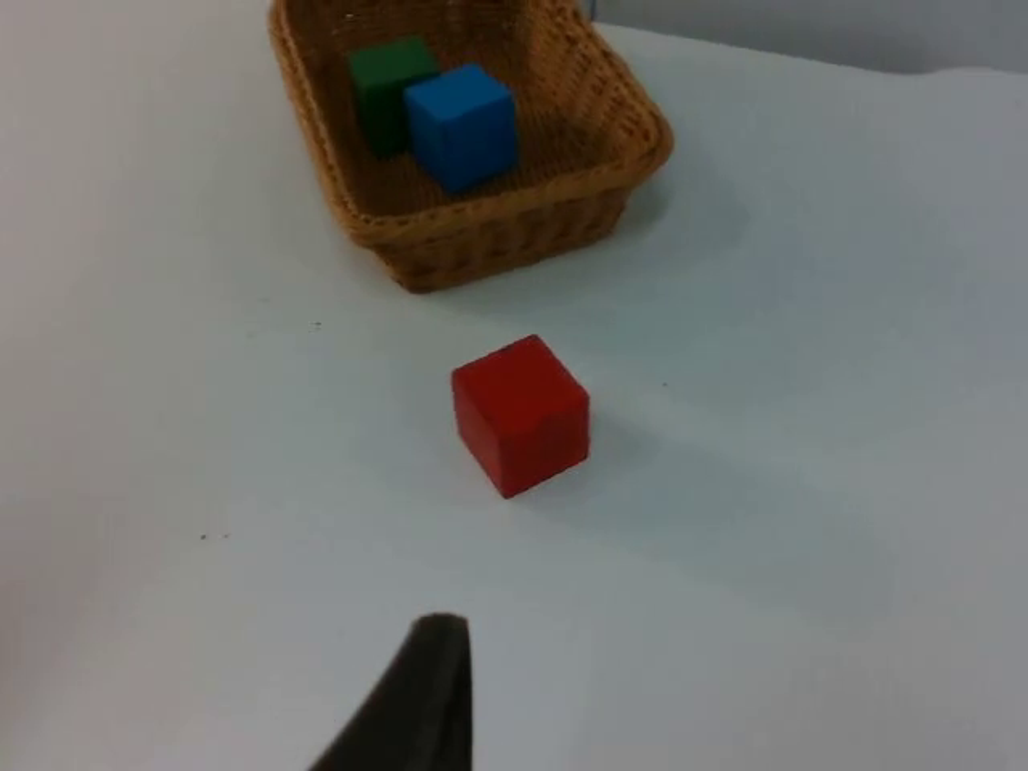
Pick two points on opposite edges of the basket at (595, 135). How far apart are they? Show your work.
Physical size ≈ 19.8 cm
Endpoints: (313, 162), (621, 59)
Size in pixels = √((621 - 313)² + (162 - 59)²) = 325 px
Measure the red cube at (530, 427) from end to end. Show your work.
Physical size ≈ 6.7 cm
Endpoints: (493, 353), (554, 475)
Size in pixels = √((554 - 493)² + (475 - 353)²) = 136 px
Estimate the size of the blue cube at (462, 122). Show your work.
Physical size ≈ 6.7 cm
Endpoints: (444, 73), (483, 179)
Size in pixels = √((483 - 444)² + (179 - 73)²) = 113 px
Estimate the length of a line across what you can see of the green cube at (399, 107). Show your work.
Physical size ≈ 6.4 cm
Endpoints: (388, 44), (407, 146)
Size in pixels = √((407 - 388)² + (146 - 44)²) = 104 px
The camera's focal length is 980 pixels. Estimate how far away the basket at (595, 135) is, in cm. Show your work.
Distance from the camera = focal length × physical size / size in pixels = 980 × 19.8 / 325 = 59.7 cm
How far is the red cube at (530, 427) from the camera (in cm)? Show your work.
Distance from the camera = focal length × physical size / size in pixels = 980 × 6.7 / 136 = 48.3 cm
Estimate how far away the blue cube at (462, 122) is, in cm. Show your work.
Distance from the camera = focal length × physical size / size in pixels = 980 × 6.7 / 113 = 58.1 cm
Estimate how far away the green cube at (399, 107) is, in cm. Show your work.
Distance from the camera = focal length × physical size / size in pixels = 980 × 6.4 / 104 = 60.3 cm
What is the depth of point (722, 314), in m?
0.549
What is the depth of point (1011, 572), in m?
0.434
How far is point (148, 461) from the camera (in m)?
0.505
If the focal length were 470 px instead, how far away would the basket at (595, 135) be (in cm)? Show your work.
Distance from the camera = focal length × physical size / size in pixels = 470 × 19.8 / 325 = 28.6 cm
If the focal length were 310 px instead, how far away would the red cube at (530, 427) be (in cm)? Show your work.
Distance from the camera = focal length × physical size / size in pixels = 310 × 6.7 / 136 = 15.3 cm
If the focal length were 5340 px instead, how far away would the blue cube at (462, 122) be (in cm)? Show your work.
Distance from the camera = focal length × physical size / size in pixels = 5340 × 6.7 / 113 = 316.6 cm
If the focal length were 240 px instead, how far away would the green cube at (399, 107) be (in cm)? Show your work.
Distance from the camera = focal length × physical size / size in pixels = 240 × 6.4 / 104 = 14.8 cm
